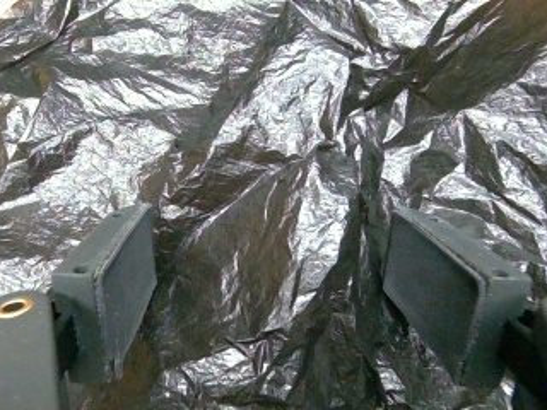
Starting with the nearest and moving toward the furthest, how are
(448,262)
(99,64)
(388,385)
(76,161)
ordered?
1. (448,262)
2. (388,385)
3. (76,161)
4. (99,64)

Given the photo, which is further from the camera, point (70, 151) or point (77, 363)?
point (70, 151)

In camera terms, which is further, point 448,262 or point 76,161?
point 76,161

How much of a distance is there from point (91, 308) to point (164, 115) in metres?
0.085

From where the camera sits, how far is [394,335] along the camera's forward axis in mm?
92

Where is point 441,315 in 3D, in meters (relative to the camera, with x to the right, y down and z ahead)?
(0.029, 0.019, 0.068)

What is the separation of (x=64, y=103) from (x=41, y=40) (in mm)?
42

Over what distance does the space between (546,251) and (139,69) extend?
0.144 m

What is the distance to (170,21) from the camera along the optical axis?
157 mm

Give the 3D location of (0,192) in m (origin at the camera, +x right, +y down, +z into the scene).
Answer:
(-0.088, -0.004, 0.111)

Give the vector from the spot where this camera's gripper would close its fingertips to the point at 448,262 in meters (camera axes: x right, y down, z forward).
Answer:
(0.032, 0.003, -0.046)

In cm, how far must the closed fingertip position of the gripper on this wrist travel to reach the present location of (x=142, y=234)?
4.1

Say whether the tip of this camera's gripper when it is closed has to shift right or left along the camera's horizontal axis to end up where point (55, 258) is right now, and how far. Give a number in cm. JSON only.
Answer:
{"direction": "left", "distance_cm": 6.2}

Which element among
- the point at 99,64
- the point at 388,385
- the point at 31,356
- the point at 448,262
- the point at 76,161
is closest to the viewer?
the point at 31,356

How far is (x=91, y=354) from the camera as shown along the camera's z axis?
0.061 metres

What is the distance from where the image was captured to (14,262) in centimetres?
10.1

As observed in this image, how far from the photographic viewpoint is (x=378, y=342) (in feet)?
0.310

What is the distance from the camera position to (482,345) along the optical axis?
6.2 cm

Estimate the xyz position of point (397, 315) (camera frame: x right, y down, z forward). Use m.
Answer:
(0.029, 0.026, 0.091)

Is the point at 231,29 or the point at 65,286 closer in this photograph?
the point at 65,286

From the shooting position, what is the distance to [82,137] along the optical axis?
11.8 cm

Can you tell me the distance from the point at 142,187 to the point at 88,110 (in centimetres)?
4.4

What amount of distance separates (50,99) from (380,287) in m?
0.125

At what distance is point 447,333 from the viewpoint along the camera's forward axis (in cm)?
6.7

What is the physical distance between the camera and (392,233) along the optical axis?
0.282 feet

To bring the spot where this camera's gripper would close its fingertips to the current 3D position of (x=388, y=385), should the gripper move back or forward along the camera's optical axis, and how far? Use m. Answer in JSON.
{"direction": "back", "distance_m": 0.020}

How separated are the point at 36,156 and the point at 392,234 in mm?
110
